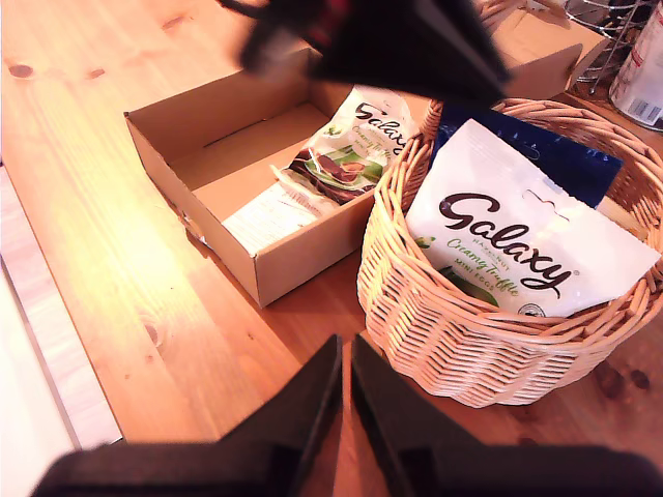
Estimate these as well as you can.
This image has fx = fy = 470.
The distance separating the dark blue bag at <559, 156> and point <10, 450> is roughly 37.8 cm.
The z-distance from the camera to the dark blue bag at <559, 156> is 27.0 cm.
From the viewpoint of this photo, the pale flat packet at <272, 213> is 42.5 cm away.
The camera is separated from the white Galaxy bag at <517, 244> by 24.5 cm.
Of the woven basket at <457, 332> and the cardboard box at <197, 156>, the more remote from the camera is the cardboard box.
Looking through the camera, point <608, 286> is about 22.9 cm away.
